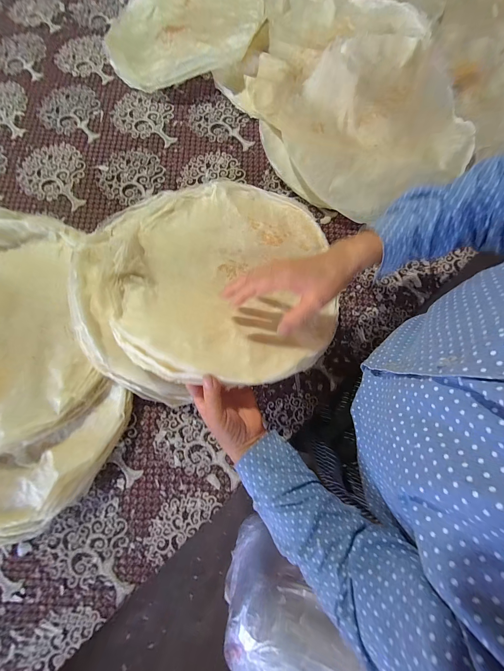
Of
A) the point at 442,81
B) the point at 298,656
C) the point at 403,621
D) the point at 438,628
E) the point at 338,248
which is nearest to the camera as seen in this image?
the point at 438,628

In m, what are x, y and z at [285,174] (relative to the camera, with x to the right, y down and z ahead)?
(0.061, -0.289, 0.458)

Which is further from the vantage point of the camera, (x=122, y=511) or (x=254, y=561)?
(x=254, y=561)

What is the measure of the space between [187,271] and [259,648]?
907 mm

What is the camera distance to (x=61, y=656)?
13.43 inches

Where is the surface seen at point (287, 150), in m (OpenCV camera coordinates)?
(0.064, -0.333, 0.460)

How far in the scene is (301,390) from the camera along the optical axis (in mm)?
411

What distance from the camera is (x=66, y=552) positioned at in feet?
1.19

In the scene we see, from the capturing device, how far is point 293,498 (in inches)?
11.67

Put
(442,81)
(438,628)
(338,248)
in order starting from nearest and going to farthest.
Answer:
(438,628) → (338,248) → (442,81)

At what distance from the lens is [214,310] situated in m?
0.38

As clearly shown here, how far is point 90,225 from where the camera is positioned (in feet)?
1.48

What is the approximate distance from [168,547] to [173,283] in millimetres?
389

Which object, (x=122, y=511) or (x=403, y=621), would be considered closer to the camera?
(x=403, y=621)

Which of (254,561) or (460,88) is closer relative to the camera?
(460,88)

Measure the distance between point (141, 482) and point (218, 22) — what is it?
0.83 meters

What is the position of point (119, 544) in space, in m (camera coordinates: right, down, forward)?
(-0.189, 0.299, 0.366)

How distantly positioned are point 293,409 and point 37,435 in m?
0.36

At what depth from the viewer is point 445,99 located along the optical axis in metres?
0.48

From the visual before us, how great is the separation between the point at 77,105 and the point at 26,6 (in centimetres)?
31.1

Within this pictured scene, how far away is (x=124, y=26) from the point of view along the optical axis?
53.2cm

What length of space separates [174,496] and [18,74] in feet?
2.81

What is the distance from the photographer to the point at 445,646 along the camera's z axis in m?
0.14
